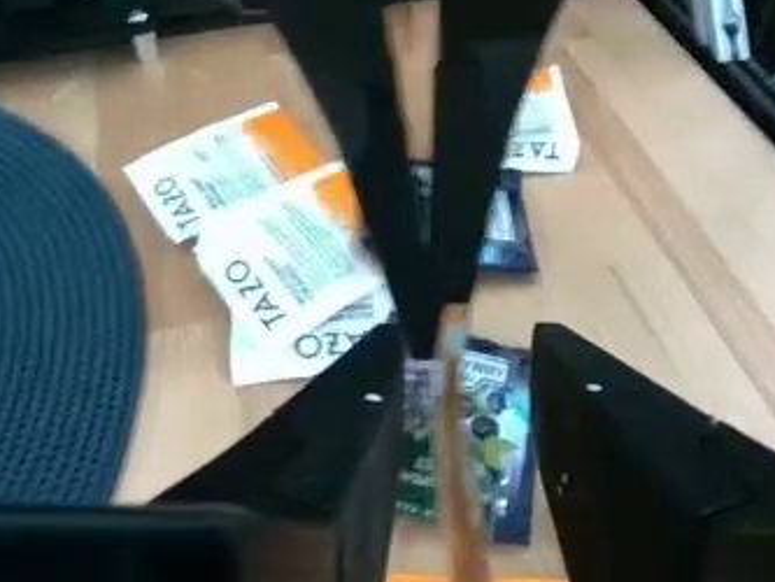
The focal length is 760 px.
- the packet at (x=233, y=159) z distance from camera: 356 millimeters
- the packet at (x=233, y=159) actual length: 83 millimeters
